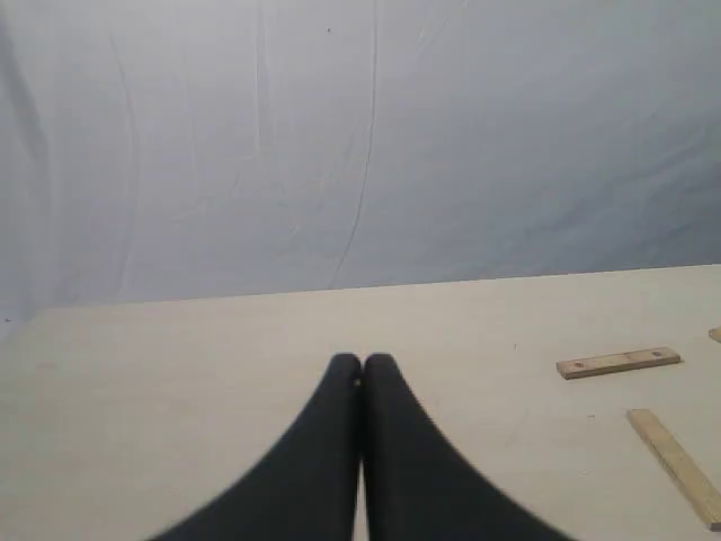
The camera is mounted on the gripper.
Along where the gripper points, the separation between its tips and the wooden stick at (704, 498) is 0.179 m.
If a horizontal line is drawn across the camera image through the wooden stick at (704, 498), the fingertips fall above it.
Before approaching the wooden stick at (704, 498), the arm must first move 0.222 m right and 0.208 m down.
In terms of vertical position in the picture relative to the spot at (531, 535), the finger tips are further up.
